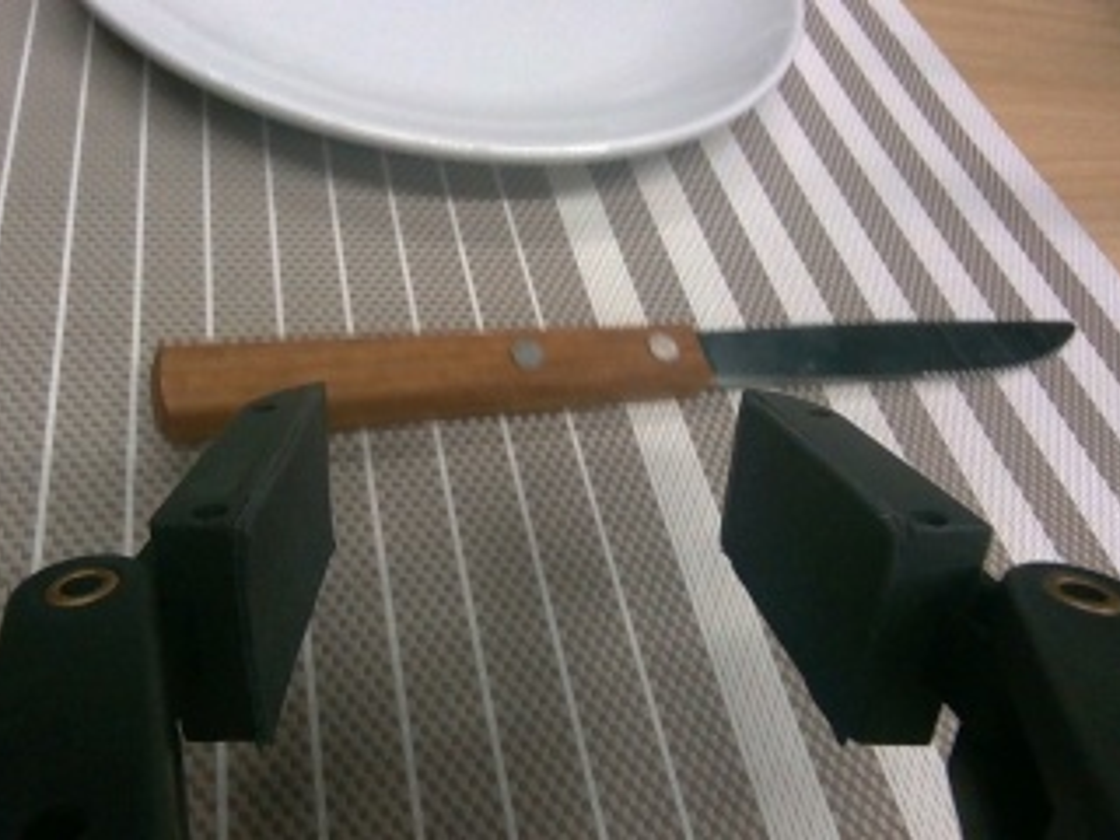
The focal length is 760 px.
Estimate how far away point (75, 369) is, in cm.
13.0
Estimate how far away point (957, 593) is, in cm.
7.1
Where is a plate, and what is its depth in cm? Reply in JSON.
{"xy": [474, 78], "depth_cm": 18.8}
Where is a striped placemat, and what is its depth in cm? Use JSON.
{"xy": [43, 215], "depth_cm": 14.6}
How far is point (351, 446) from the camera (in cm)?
13.1
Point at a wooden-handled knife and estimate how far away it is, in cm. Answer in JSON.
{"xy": [453, 376], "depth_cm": 13.4}
